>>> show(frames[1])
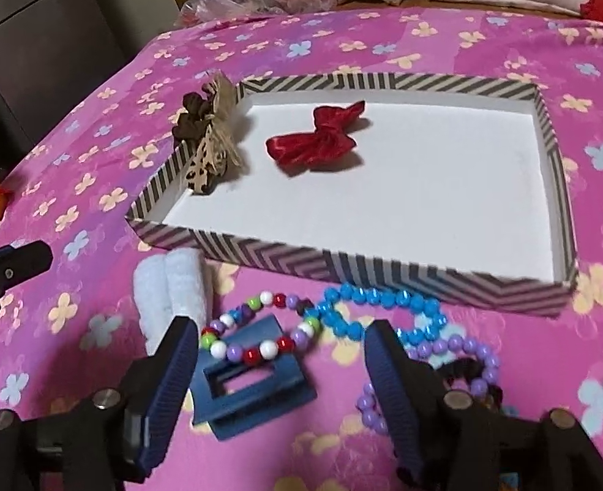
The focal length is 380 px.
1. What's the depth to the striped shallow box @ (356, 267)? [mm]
216 mm
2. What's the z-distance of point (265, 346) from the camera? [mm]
191 mm
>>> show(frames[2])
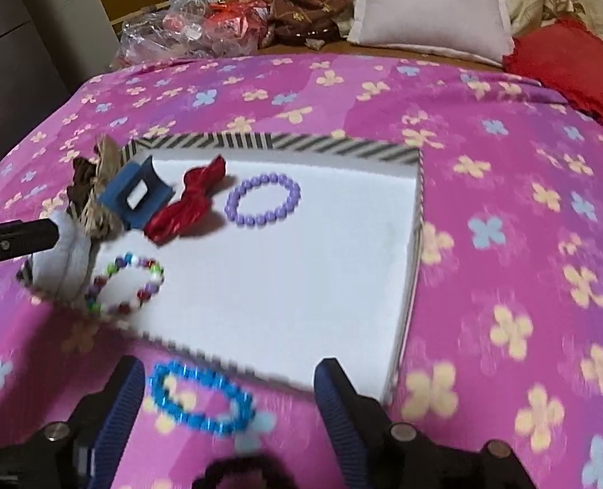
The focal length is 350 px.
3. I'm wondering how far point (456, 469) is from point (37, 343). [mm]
325 mm
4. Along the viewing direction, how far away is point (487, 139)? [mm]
365 mm
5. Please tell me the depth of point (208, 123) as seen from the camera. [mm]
460 mm
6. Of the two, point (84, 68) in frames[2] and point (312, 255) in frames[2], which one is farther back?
point (84, 68) in frames[2]
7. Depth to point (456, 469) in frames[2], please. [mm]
67 mm
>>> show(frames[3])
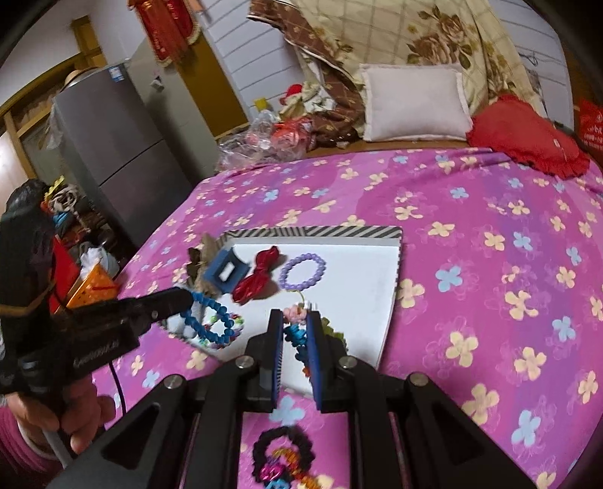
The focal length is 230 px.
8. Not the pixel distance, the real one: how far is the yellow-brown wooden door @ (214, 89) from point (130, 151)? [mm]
626 mm
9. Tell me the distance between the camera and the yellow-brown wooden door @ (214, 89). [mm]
1093 mm
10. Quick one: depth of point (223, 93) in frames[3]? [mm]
1092 mm
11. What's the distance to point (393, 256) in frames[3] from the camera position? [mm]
298 mm
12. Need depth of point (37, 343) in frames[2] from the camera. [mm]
236 mm
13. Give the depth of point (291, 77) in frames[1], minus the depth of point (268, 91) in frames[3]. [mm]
-639 mm
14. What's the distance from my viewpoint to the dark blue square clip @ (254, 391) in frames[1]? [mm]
186 mm
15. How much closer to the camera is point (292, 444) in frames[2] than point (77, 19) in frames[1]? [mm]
855 mm
